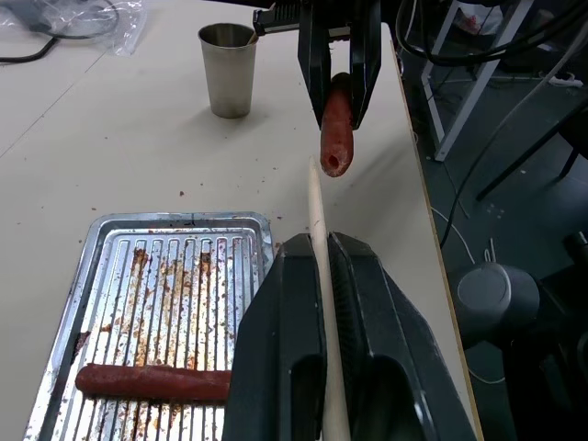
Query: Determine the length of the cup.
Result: approximately 0.099 m
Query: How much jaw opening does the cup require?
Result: approximately 0.053 m
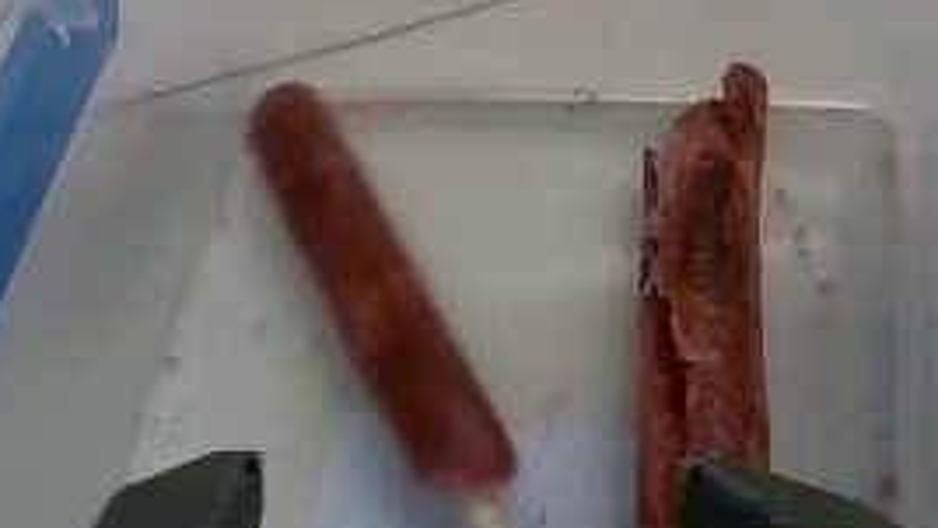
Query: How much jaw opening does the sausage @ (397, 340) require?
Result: approximately 0.015 m
